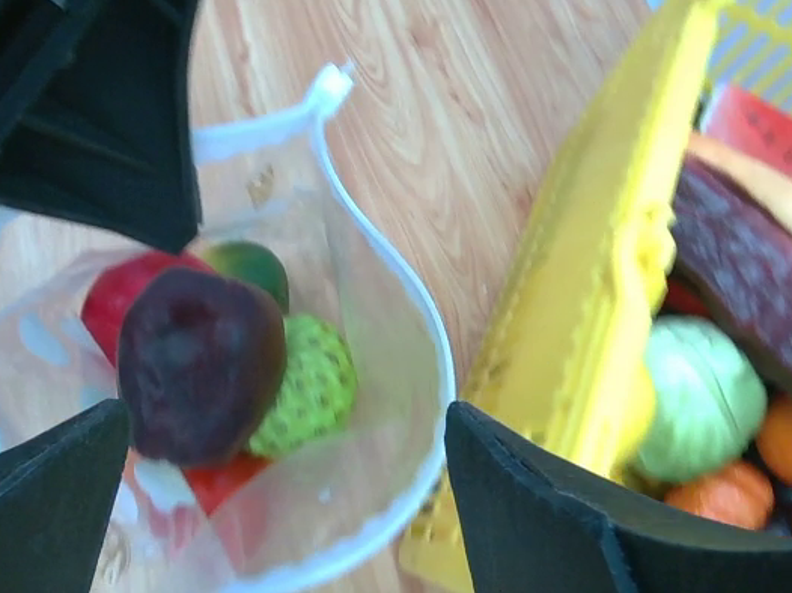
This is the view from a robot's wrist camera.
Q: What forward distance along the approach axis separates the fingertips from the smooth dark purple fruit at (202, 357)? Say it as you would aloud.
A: Six centimetres.
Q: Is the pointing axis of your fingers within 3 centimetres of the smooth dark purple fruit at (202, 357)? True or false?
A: False.
